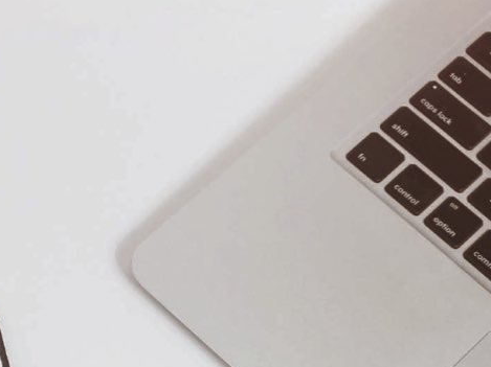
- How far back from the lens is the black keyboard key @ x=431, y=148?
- About 66.1 centimeters.
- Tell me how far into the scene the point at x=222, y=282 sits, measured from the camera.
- About 65.2 centimeters.
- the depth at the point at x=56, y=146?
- About 68.4 centimeters.
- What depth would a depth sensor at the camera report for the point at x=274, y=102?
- About 69.9 centimeters.
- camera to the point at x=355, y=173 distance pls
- About 66.4 centimeters.
